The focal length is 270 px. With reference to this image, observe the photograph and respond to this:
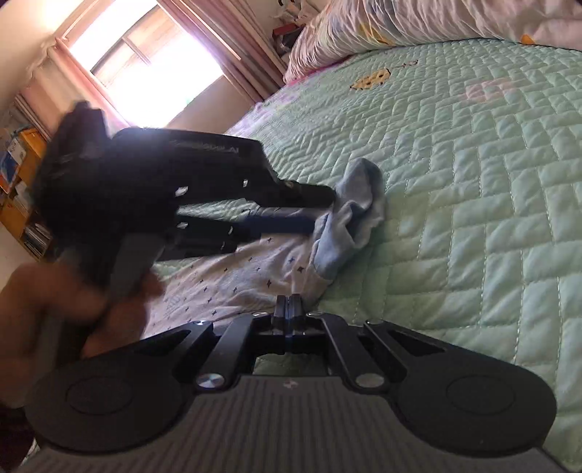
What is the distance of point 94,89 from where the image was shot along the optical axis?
1.652 metres

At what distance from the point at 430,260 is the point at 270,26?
7.843 feet

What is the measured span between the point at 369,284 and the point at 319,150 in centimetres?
17.8

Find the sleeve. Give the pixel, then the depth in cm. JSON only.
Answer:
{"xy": [236, 273], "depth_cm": 18.9}

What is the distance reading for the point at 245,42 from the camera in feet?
5.730

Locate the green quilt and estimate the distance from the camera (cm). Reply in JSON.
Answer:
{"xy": [491, 182], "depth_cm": 9.4}

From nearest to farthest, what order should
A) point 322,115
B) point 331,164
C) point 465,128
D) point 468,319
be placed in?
point 468,319
point 465,128
point 331,164
point 322,115

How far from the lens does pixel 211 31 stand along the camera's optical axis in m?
1.671

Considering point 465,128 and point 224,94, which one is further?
point 224,94

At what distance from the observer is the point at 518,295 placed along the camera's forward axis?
60mm

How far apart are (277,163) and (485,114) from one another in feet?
0.766

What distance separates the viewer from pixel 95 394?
1.64 inches

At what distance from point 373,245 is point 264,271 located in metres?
0.071

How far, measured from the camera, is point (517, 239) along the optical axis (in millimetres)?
71

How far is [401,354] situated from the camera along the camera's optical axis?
0.208 feet

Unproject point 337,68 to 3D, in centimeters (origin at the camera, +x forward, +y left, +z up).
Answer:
(63.3, -12.4, 45.8)

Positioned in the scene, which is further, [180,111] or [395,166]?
[180,111]

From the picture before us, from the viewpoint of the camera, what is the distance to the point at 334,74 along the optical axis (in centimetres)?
57.6

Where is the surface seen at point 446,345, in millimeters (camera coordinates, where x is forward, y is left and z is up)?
(65, -45, -31)
